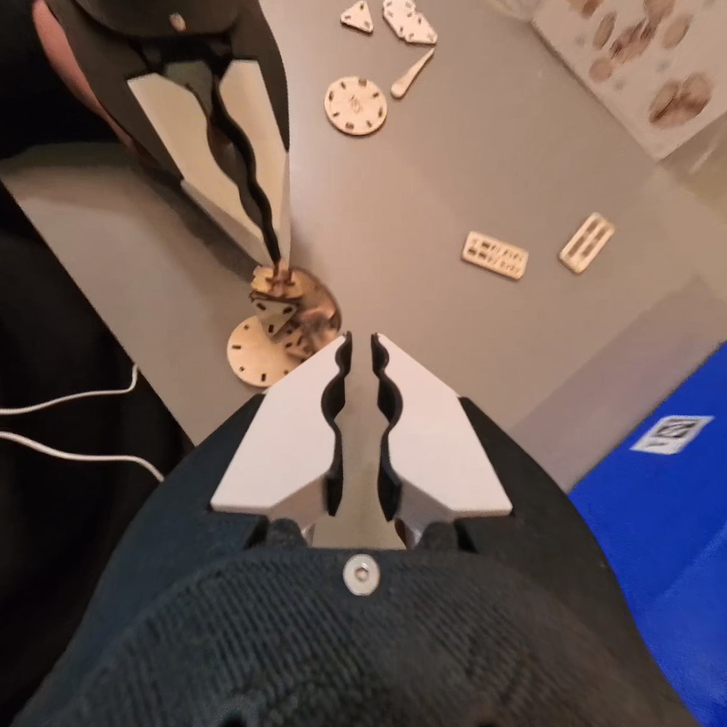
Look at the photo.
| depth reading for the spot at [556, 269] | 26 cm |
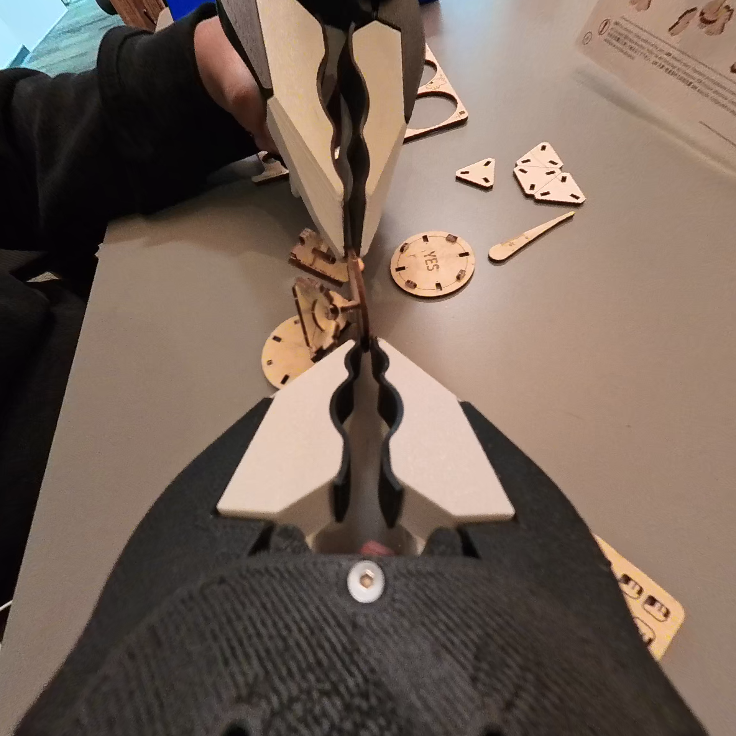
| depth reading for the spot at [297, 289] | 15 cm |
